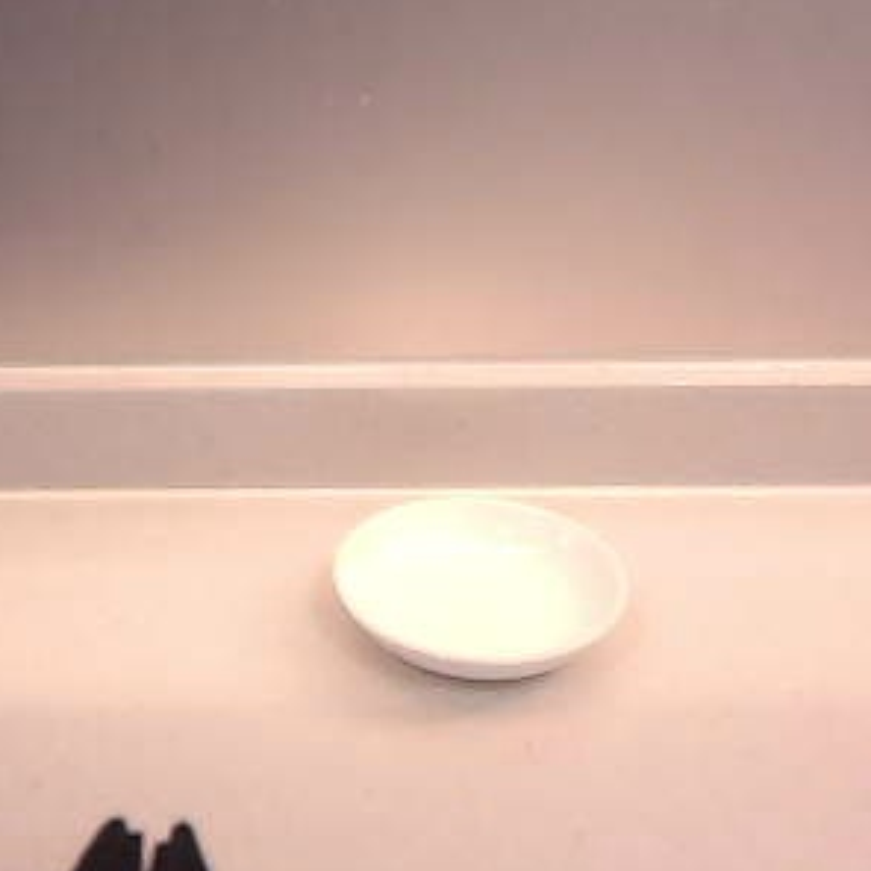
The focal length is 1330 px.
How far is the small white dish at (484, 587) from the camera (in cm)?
46.9
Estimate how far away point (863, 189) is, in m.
0.534
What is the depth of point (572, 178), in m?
0.532
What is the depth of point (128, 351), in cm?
56.5
